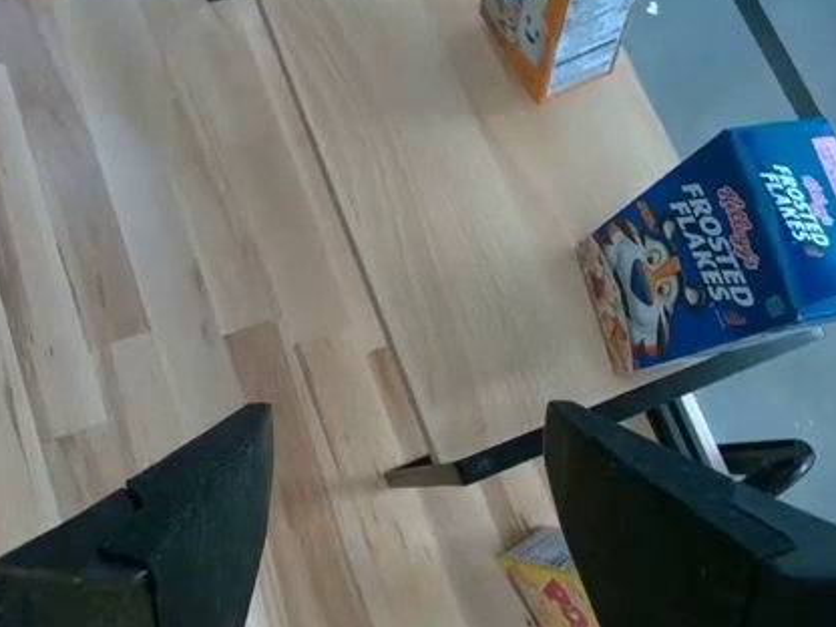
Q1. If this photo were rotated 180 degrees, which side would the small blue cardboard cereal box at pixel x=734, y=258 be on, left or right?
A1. left

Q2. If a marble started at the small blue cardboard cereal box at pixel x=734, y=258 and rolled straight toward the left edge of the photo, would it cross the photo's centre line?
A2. yes

